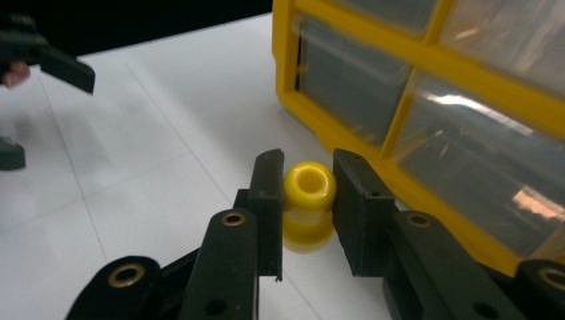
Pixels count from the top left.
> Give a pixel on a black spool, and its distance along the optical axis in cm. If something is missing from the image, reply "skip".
skip
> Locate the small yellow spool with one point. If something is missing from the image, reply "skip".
(307, 203)
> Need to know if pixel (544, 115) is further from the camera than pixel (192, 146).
no
